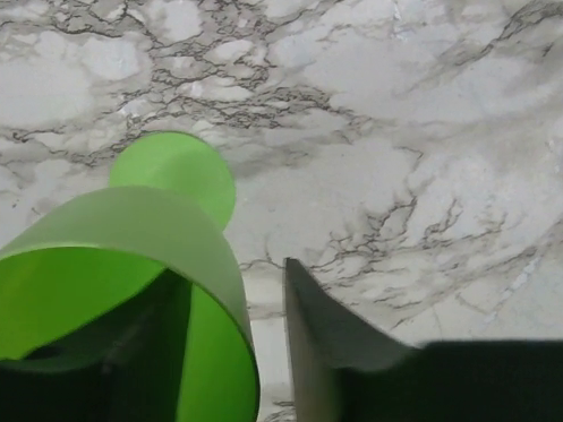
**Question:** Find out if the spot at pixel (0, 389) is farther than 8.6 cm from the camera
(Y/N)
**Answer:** N

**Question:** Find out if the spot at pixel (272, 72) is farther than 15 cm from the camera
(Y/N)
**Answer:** Y

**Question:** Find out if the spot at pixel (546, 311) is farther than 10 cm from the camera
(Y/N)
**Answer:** Y

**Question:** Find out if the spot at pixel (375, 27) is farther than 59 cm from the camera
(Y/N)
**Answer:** N

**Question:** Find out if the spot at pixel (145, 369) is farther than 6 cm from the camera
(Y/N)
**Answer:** Y

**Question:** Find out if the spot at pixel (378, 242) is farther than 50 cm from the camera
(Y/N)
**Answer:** N

